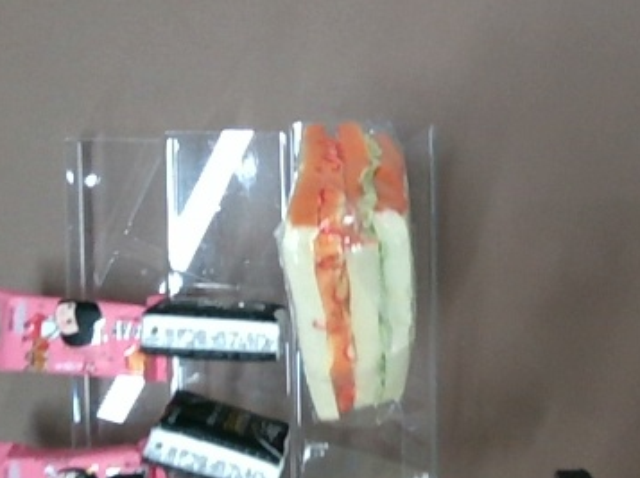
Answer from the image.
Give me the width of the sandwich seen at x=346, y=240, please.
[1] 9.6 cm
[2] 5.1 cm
2
